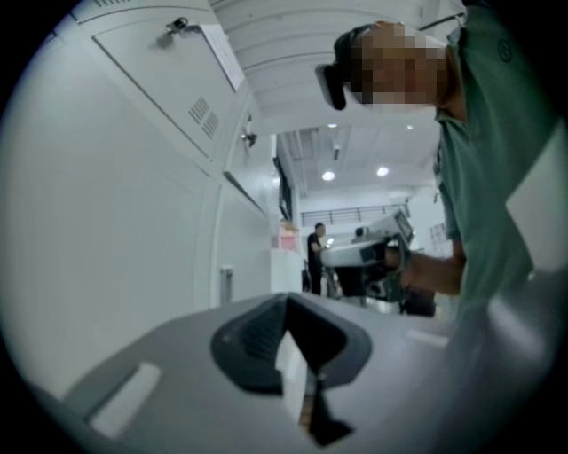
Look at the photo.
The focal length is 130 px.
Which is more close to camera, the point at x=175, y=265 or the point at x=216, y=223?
point at x=175, y=265
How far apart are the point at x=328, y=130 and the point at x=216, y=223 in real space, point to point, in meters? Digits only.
4.88
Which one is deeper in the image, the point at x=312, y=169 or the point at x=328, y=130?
point at x=312, y=169
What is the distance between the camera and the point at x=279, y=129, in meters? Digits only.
1.22
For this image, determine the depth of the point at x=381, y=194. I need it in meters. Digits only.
5.70
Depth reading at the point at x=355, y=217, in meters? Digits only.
5.89
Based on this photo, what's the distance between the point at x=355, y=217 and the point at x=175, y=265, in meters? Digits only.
6.75
